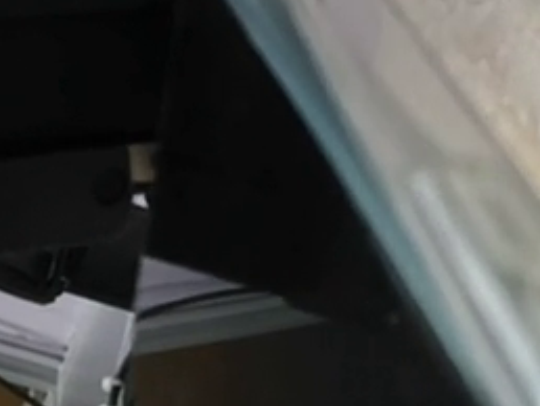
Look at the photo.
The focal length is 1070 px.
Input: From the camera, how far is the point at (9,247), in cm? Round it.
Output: ~21 cm
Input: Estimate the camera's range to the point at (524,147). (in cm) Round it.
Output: ~32 cm
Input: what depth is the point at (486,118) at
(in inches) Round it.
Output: ~14 in
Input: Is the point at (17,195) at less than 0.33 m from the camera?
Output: yep
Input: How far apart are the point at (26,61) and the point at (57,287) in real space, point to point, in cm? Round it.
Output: ~40 cm
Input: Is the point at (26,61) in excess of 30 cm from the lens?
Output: nope
